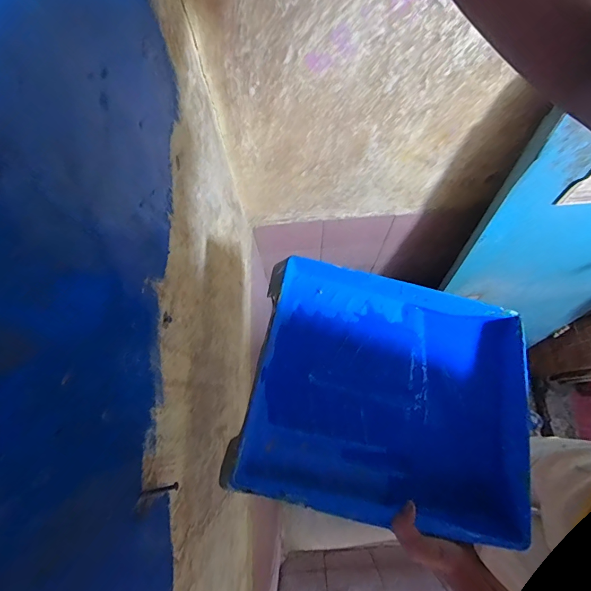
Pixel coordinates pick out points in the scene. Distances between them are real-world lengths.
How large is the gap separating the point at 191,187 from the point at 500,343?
1.561 ft

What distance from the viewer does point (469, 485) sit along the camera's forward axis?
1.523 feet

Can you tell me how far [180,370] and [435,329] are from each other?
1.154 ft

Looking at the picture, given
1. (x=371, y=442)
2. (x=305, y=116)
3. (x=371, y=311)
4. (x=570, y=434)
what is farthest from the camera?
(x=570, y=434)

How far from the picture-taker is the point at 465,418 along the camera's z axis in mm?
503

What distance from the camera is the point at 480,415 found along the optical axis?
503 mm

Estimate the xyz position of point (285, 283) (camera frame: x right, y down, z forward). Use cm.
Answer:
(-1.3, -1.6, 50.9)

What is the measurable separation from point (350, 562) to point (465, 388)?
1.402m

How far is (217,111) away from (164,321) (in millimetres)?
435

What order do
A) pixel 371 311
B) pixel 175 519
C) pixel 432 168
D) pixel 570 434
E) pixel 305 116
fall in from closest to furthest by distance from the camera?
pixel 175 519 < pixel 371 311 < pixel 305 116 < pixel 432 168 < pixel 570 434

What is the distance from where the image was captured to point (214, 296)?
24.35 inches

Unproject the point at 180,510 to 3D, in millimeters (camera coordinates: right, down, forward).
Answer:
(-127, 236, 418)

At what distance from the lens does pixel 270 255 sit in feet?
4.037

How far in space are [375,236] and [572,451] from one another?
72.5 cm

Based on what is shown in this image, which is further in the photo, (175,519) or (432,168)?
(432,168)

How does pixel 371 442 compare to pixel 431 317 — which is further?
pixel 431 317

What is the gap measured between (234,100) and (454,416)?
59.8 cm

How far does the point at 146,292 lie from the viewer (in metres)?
0.353

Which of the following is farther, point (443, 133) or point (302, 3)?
point (443, 133)

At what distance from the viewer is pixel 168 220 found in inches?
16.28

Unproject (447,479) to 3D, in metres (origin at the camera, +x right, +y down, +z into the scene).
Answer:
(0.188, 0.227, 0.470)

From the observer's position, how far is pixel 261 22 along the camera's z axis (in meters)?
0.523

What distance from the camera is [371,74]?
2.025 feet
